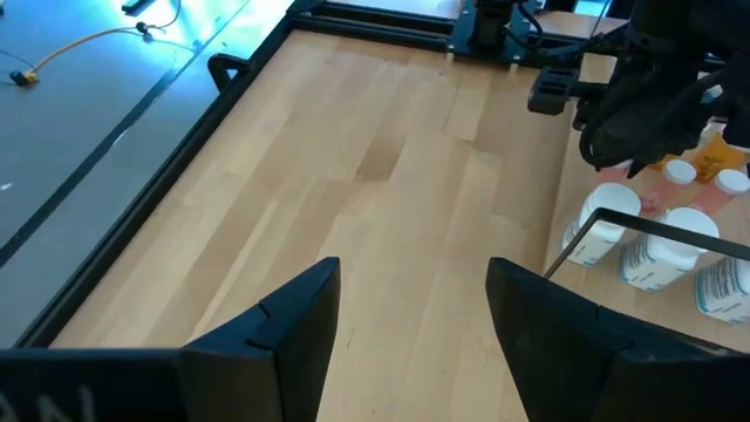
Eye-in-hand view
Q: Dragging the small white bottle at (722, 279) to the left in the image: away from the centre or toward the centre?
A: toward the centre
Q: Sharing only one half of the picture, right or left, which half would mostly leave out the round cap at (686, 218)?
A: left
